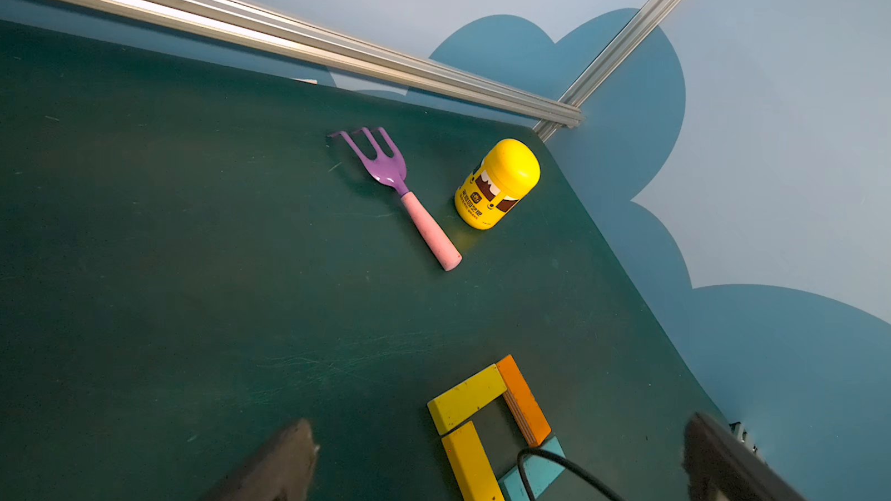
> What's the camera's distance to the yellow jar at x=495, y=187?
463 mm.
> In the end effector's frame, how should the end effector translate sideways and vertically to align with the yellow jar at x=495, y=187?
Left 3 mm, down 104 mm.
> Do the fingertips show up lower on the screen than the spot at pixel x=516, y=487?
No.
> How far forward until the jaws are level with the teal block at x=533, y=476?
146 mm.
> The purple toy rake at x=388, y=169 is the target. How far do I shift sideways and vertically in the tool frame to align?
Left 129 mm, down 78 mm.
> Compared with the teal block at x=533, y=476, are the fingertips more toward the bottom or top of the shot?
Top.
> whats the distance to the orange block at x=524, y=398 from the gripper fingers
333 mm.
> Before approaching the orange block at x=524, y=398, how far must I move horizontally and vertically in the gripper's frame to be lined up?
Right 28 mm, down 262 mm.
